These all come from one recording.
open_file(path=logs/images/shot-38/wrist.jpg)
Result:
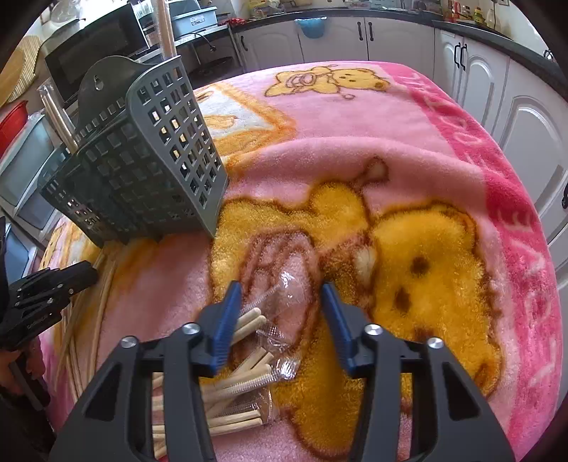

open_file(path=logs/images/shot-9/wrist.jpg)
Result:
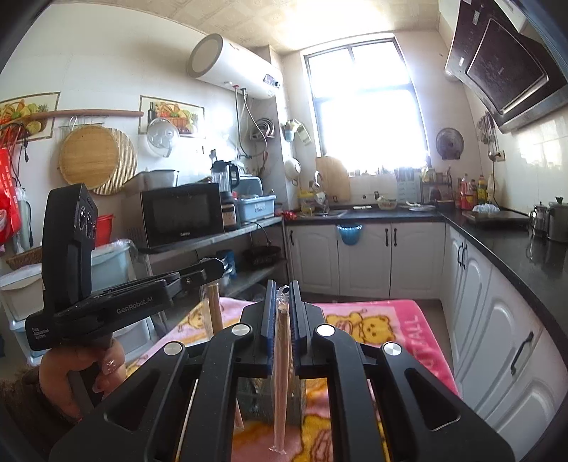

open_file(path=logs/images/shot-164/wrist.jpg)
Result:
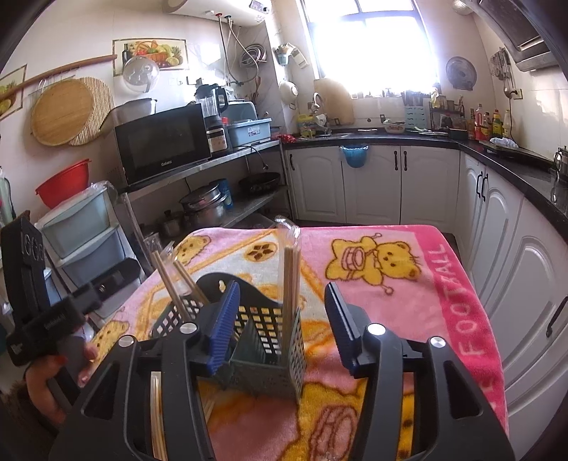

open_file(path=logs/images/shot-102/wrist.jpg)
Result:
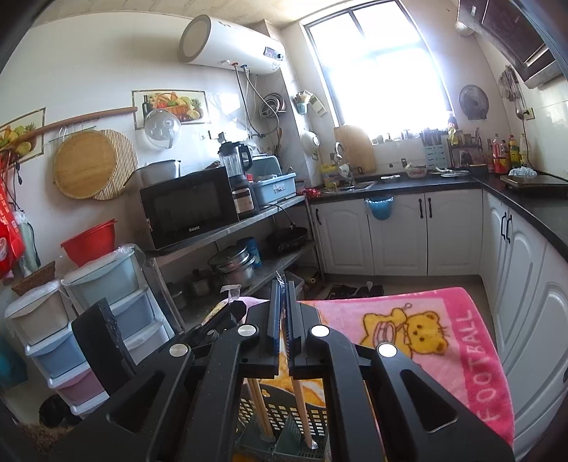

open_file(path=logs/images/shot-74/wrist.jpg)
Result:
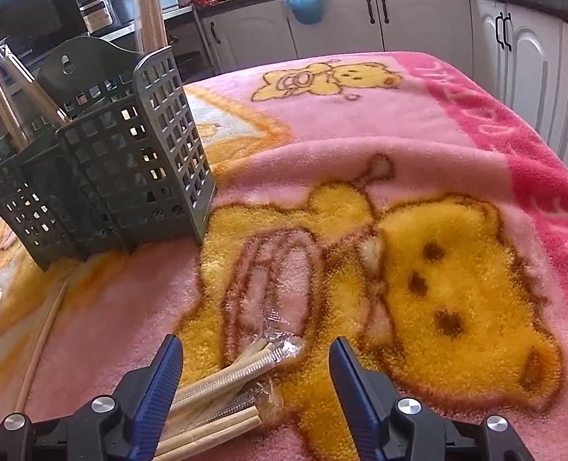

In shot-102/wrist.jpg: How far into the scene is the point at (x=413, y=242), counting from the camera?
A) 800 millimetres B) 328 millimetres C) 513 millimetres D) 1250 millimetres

D) 1250 millimetres

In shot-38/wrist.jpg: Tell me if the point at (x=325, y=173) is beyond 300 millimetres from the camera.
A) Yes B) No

B) No

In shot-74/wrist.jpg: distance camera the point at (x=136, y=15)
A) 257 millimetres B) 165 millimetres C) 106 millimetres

B) 165 millimetres

